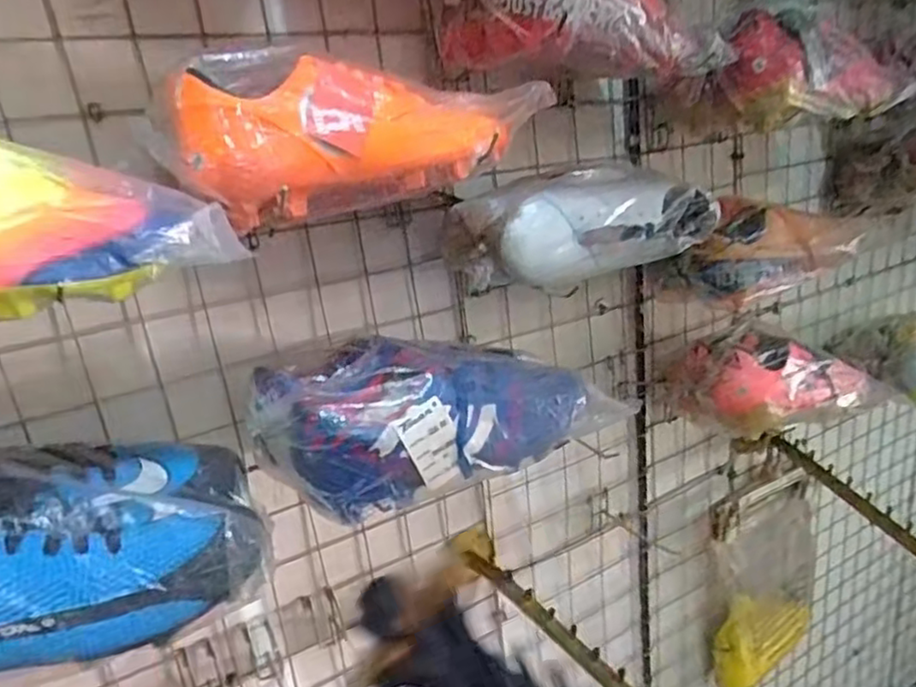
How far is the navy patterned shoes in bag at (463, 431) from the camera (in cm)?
53.7
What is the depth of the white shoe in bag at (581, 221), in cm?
61.7
